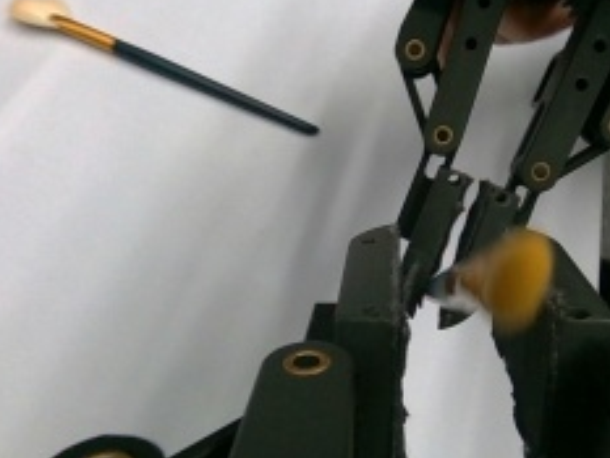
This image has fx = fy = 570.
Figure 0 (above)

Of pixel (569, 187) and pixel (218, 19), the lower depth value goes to pixel (569, 187).
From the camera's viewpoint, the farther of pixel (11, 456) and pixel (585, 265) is pixel (585, 265).
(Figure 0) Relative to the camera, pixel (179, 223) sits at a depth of 0.252 m.
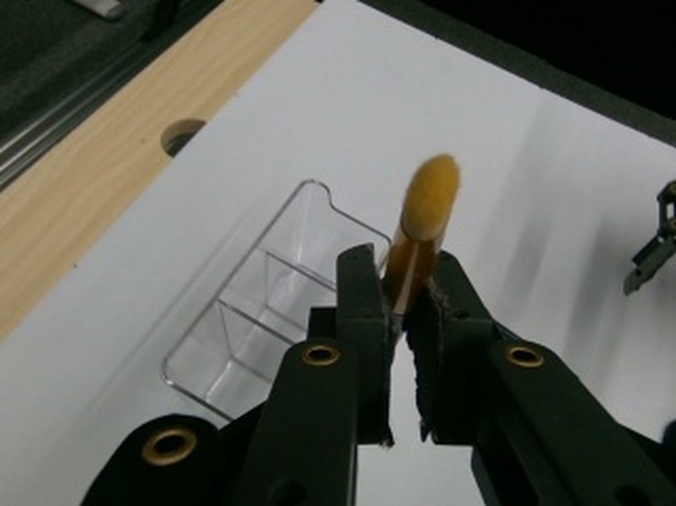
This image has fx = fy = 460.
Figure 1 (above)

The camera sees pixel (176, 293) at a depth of 0.319 m.
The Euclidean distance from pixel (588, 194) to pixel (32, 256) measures 0.465 m.
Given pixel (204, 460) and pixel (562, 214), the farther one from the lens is pixel (562, 214).
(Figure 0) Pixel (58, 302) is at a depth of 0.233 m.
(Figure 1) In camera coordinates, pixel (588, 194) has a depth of 0.415 m.
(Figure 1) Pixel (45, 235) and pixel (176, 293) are 0.122 m apart.
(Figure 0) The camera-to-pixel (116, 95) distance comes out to 0.287 m.
